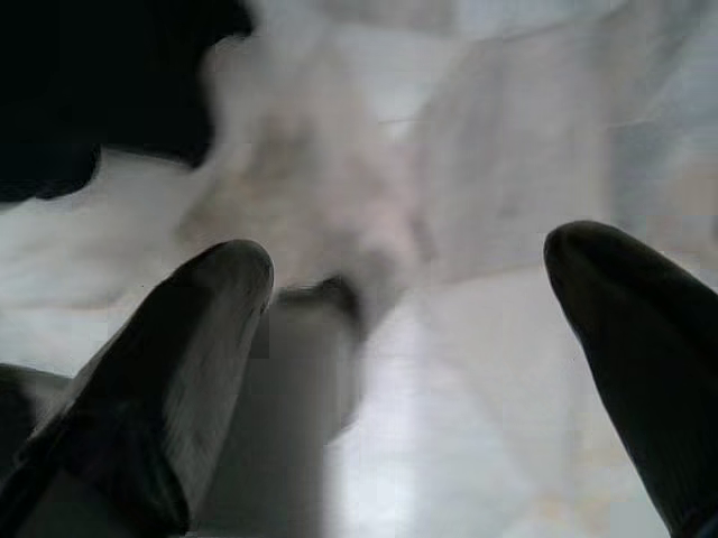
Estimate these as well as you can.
### Tell me the distance between the spot at (380, 419) and the spot at (383, 181).
A. 329 mm
B. 608 mm
C. 1123 mm
D. 178 mm
A

### please estimate depth for the spot at (433, 103)
A. 431 mm
B. 301 mm
C. 618 mm
D. 210 mm
C

### Depth comparison between the spot at (172, 319) and the spot at (393, 164): which is farther?
A. the spot at (172, 319)
B. the spot at (393, 164)
B

### Based on this photo, what's the distance between the spot at (393, 164) and the spot at (172, 319)?
A. 577 mm
B. 1041 mm
C. 178 mm
D. 320 mm
A

### Find the depth of the spot at (421, 424).
A. 623 mm
B. 1310 mm
A

### What distance separates the spot at (367, 263) from the camera?
A. 393 mm
B. 621 mm
B

